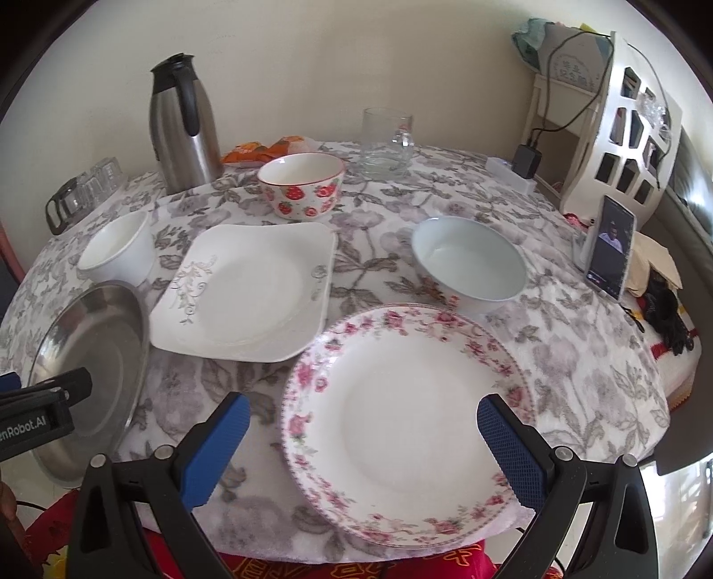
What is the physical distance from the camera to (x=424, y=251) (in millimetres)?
252

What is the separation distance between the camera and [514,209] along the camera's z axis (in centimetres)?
39.2

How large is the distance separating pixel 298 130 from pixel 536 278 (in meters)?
0.589

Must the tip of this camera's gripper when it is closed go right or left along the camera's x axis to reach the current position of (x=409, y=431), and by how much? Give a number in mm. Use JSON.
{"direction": "right", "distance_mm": 33}

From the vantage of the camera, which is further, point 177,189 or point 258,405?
point 177,189

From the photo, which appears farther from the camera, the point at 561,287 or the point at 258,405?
the point at 561,287

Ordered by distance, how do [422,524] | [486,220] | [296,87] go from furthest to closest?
[296,87], [486,220], [422,524]

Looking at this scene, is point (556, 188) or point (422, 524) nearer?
point (422, 524)

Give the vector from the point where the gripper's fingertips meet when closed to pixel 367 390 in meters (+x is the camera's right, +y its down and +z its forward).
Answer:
(0.004, 0.021, 0.071)

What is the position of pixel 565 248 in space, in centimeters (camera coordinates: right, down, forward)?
(32.7, -10.5, 34.1)

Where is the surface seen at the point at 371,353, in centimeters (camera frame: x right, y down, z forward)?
(0.8, 3.1, 21.6)

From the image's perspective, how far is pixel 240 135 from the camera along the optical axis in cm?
51.2

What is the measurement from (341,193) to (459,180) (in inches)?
9.10

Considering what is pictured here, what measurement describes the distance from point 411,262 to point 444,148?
18.21 inches

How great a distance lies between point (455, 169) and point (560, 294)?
1.094ft

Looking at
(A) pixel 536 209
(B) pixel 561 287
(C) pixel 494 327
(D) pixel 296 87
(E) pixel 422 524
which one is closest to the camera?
(E) pixel 422 524

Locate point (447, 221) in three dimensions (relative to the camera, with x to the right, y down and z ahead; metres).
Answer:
(0.088, -0.096, 0.261)

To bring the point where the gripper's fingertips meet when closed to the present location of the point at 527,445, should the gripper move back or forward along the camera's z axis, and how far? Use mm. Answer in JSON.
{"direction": "back", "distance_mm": 63}

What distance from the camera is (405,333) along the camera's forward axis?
22.4cm

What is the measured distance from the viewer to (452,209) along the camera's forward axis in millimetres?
359

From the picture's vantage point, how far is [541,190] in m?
0.481

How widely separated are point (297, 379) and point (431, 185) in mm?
384

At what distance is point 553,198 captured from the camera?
1.510 ft

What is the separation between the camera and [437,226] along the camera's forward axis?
0.259 meters

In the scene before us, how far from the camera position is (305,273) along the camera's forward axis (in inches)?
10.22

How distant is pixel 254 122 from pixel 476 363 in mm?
668

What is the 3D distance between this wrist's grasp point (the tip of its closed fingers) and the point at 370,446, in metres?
0.072
